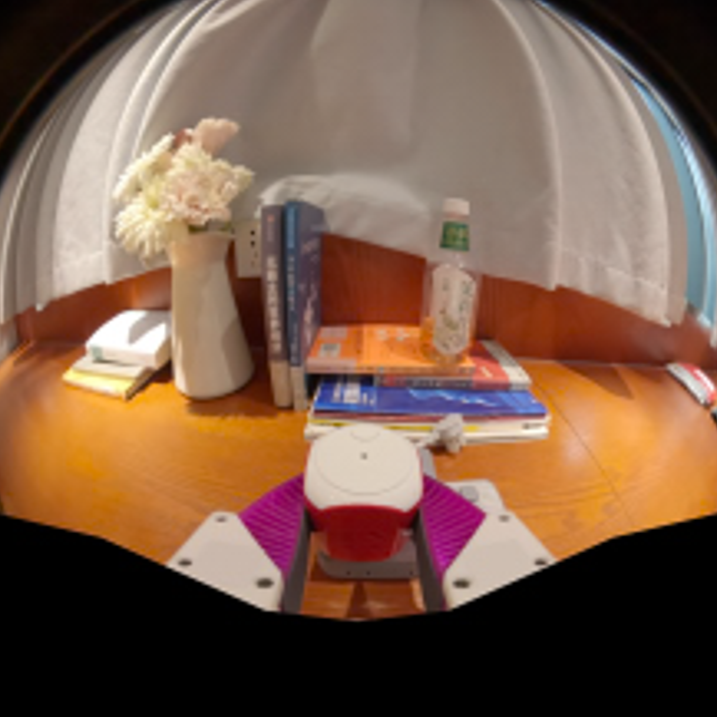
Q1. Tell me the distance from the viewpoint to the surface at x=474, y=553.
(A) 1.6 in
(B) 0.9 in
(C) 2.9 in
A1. (C)

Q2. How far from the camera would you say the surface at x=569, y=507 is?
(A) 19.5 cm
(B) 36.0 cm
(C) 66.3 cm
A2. (A)

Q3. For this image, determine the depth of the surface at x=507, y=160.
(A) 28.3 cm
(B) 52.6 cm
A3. (A)

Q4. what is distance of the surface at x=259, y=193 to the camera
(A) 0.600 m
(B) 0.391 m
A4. (B)

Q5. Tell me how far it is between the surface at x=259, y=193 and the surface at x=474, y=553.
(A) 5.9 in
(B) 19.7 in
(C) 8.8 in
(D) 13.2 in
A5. (B)

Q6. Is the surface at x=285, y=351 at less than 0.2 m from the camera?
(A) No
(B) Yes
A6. (A)

